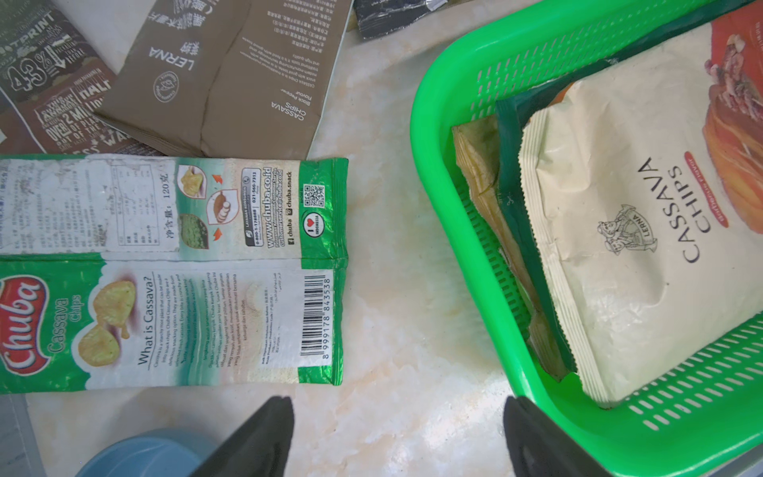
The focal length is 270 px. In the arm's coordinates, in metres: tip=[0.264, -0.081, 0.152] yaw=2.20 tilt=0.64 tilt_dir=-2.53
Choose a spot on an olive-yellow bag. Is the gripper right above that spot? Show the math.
Olive-yellow bag: pixel (478, 165)
Where the gripper would land: (386, 339)
Error right in the picture ≈ 0.071 m
Error up in the picture ≈ 0.128 m
Picture right, in the arm's axes = (cos(yaw), sin(yaw)) = (cos(2.20), sin(2.20)) = (-0.589, 0.808)
Picture up, in the arm's axes = (-sin(yaw), cos(yaw)) = (-0.808, -0.589)
Move = error right × picture right + error up × picture up = 0.071 × (-0.589, 0.808) + 0.128 × (-0.808, -0.589) = (-0.145, -0.018) m
Target = tip + move = (0.264, -0.081) + (-0.145, -0.018) = (0.119, -0.099) m
Length of the move = √((-0.145)² + (-0.018)²) = 0.146 m
Lined up (within 0.02 m)? 0.146 ≥ 0.02, so no
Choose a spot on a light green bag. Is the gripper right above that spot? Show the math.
Light green bag: pixel (165, 268)
Where the gripper would land: (386, 339)
Error right in the picture ≈ -0.180 m
Error up in the picture ≈ 0.055 m
Picture right, in the arm's axes = (cos(yaw), sin(yaw)) = (cos(2.20), sin(2.20)) = (-0.589, 0.808)
Picture up, in the arm's axes = (-sin(yaw), cos(yaw)) = (-0.808, -0.589)
Move = error right × picture right + error up × picture up = -0.180 × (-0.589, 0.808) + 0.055 × (-0.808, -0.589) = (0.062, -0.178) m
Target = tip + move = (0.264, -0.081) + (0.062, -0.178) = (0.326, -0.259) m
Length of the move = √(0.062² + (-0.178)²) = 0.188 m
Lined up (within 0.02 m)? 0.188 ≥ 0.02, so no
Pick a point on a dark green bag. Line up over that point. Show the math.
Dark green bag: pixel (512, 173)
Where the gripper would land: (386, 339)
Error right in the picture ≈ 0.089 m
Error up in the picture ≈ 0.116 m
Picture right, in the arm's axes = (cos(yaw), sin(yaw)) = (cos(2.20), sin(2.20)) = (-0.589, 0.808)
Picture up, in the arm's axes = (-sin(yaw), cos(yaw)) = (-0.808, -0.589)
Move = error right × picture right + error up × picture up = 0.089 × (-0.589, 0.808) + 0.116 × (-0.808, -0.589) = (-0.146, 0.004) m
Target = tip + move = (0.264, -0.081) + (-0.146, 0.004) = (0.118, -0.077) m
Length of the move = √((-0.146)² + 0.004²) = 0.146 m
Lined up already (within 0.02 m)? 0.146 ≥ 0.02, so no
